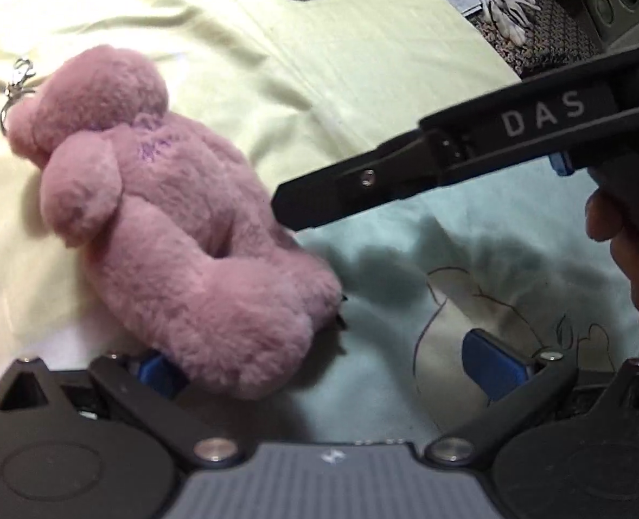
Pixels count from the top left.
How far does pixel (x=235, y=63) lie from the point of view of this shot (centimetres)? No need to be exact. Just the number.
21

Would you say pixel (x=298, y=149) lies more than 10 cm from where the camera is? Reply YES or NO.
YES.

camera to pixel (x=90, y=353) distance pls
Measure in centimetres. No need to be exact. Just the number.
14

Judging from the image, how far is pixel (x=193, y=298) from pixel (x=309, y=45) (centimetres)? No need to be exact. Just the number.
20

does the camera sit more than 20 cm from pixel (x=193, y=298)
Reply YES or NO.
NO.

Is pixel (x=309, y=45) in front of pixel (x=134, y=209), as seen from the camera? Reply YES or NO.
NO.

